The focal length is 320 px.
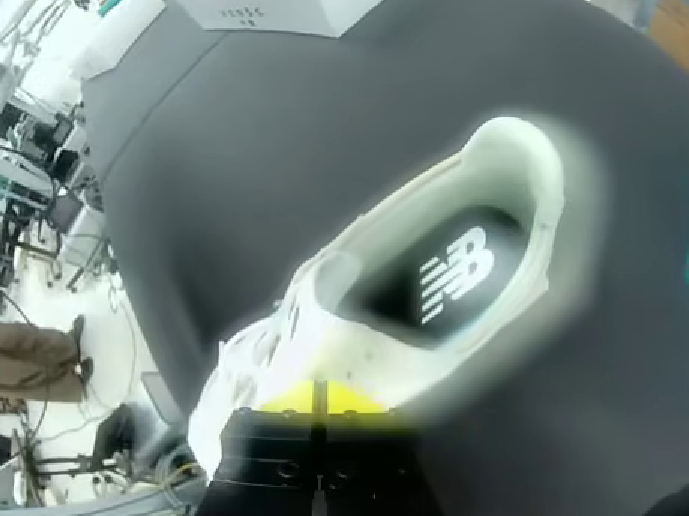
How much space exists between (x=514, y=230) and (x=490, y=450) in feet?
0.469

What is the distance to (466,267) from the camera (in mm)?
169

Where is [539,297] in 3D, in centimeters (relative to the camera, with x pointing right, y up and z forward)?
(13.3, -2.6, 18.4)

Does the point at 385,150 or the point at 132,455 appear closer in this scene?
the point at 385,150

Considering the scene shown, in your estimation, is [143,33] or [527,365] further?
[143,33]

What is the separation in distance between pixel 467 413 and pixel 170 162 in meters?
0.423

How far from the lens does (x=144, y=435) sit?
78.0 centimetres

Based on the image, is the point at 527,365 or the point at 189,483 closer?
the point at 527,365

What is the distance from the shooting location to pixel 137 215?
0.355m

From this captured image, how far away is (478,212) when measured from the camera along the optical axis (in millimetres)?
169

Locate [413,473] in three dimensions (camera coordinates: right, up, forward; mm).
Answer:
(19, -56, 67)

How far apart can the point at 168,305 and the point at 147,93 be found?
1.489ft

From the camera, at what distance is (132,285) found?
32.3cm

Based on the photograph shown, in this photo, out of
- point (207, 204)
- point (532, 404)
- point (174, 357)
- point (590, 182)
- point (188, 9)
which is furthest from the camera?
point (188, 9)

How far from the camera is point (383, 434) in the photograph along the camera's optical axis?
0.078 m

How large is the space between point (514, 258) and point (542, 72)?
0.213 meters

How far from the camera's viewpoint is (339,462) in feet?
0.226

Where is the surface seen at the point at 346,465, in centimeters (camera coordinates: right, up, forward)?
(0.1, -5.3, 6.8)

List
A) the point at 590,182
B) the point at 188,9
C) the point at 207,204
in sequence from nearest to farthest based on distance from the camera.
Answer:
the point at 590,182 → the point at 207,204 → the point at 188,9

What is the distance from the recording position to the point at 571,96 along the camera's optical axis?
0.679 feet

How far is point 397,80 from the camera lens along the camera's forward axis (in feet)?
0.885

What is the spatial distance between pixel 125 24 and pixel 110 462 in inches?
60.46

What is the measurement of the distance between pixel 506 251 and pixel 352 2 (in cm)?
33.6
